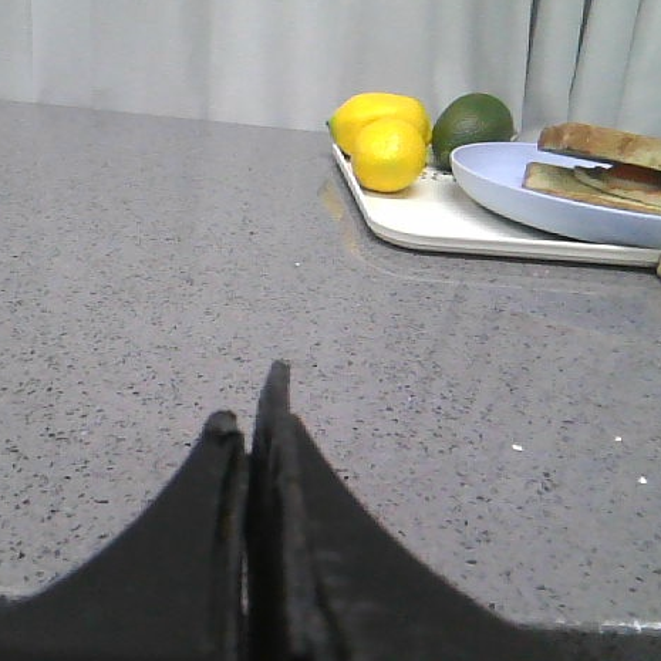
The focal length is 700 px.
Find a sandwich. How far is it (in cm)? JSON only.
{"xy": [650, 175], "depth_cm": 49.3}
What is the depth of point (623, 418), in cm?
28.8
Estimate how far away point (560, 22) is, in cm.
71.9
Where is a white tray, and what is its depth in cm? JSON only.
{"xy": [432, 218], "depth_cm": 50.4}
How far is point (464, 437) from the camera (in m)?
0.265
